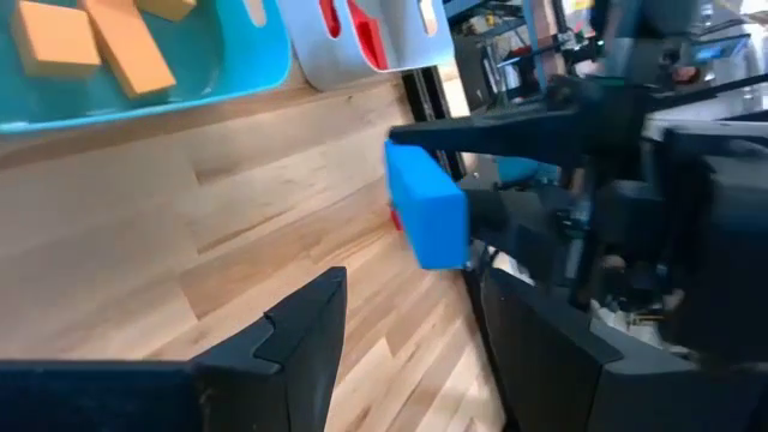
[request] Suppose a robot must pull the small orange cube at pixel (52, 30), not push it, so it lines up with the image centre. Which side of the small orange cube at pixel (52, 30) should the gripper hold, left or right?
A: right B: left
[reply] A
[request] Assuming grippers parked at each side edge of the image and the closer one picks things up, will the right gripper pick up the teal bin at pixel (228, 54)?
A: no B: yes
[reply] A
